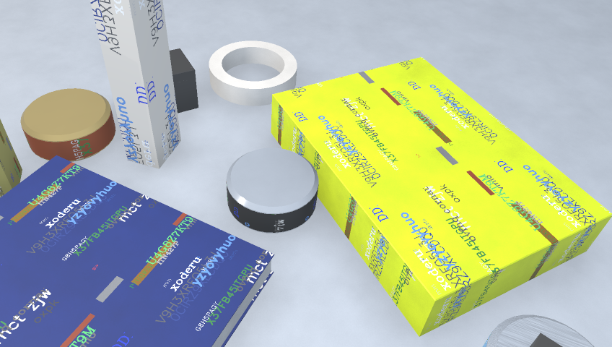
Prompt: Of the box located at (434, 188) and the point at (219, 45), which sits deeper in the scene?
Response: point at (219, 45)

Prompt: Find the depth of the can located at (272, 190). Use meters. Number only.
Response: 0.457

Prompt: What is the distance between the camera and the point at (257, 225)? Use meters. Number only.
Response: 0.457

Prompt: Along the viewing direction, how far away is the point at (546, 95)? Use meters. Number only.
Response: 0.660

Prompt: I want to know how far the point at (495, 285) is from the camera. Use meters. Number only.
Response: 0.412

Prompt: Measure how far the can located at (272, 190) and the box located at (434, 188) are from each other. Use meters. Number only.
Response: 0.142

